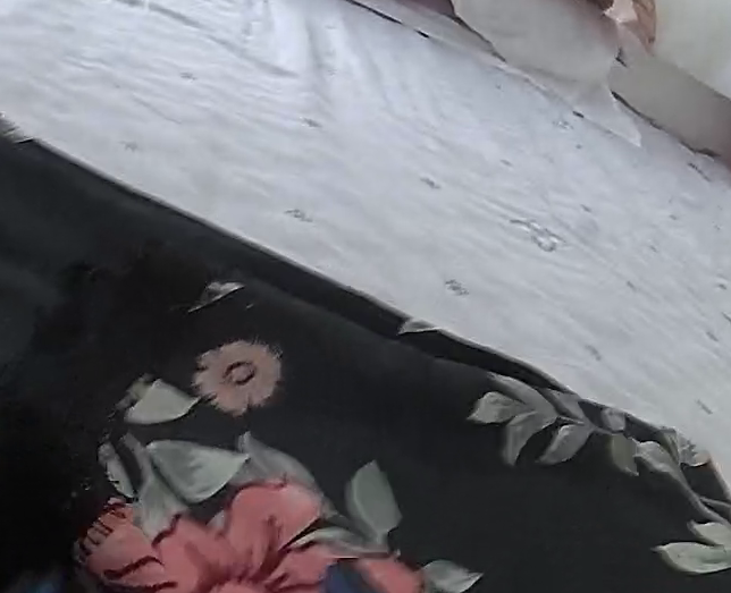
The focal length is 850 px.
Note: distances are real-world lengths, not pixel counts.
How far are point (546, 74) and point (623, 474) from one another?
109.5 centimetres

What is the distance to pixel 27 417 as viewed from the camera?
192mm

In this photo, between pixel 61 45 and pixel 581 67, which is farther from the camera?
pixel 581 67

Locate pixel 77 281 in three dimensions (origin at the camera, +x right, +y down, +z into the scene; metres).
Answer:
(-0.084, -0.005, 0.238)

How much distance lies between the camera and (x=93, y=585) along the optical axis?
0.163 meters

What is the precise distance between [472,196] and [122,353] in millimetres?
376

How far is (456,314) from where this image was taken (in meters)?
0.388

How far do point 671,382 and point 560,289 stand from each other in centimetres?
8.5

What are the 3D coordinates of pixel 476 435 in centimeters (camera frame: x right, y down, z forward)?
(3.7, 4.5, 27.7)

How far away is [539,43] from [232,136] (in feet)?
3.120

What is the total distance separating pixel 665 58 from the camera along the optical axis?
1.768 metres

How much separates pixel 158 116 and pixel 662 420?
0.983ft

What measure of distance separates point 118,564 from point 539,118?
0.961 m

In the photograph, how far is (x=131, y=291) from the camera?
246 mm

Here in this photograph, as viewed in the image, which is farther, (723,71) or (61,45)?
(723,71)

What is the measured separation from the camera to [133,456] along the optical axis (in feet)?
0.656

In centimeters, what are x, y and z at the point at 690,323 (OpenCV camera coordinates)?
(24.3, 1.6, 59.9)

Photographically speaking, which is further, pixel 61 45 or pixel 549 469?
pixel 61 45

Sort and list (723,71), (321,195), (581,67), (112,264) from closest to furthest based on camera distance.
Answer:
(112,264)
(321,195)
(581,67)
(723,71)

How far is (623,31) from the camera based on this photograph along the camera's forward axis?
1275 mm

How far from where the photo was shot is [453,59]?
44.79 inches

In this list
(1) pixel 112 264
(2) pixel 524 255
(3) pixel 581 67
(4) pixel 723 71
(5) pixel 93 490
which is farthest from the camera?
(4) pixel 723 71

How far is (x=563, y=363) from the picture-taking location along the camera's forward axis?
1.314 feet
